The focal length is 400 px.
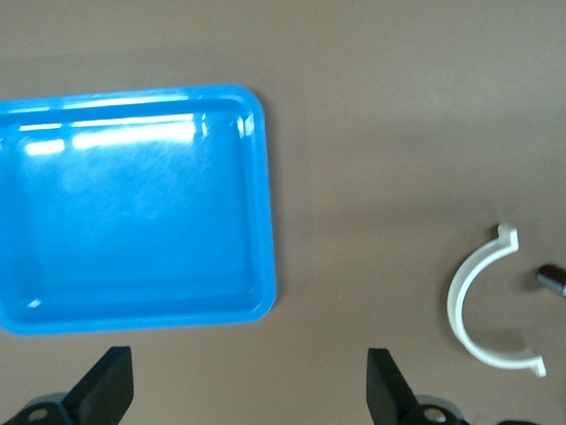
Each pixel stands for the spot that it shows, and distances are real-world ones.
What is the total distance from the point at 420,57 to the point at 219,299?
0.356 meters

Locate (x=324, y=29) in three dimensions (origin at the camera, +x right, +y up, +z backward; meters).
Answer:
(0.044, 0.195, -0.427)

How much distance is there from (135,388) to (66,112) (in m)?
0.346

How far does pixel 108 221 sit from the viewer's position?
0.461 metres

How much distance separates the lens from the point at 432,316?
50.0 cm

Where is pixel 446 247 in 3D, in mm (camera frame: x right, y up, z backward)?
(196, -42, -482)

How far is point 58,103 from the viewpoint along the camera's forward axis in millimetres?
406

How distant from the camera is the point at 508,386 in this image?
52.5 centimetres

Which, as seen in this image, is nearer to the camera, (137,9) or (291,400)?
(137,9)

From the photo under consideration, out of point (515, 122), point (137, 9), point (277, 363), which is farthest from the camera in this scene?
point (277, 363)

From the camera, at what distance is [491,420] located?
21.08 inches

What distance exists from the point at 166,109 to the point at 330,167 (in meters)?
0.191

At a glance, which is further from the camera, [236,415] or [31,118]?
[236,415]

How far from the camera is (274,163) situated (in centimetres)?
45.4

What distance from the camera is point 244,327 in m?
0.494

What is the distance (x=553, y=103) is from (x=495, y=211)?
13.3 centimetres

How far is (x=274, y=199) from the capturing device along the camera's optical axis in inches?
18.21

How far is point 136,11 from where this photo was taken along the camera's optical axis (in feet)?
1.368

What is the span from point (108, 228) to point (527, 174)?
0.491 m

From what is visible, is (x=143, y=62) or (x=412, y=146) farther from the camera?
(x=412, y=146)

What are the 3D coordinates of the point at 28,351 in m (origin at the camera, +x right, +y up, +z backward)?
(-0.322, -0.175, -0.490)

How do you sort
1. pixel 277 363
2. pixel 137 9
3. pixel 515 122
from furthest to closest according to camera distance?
pixel 277 363, pixel 515 122, pixel 137 9

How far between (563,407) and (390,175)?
1.319 feet
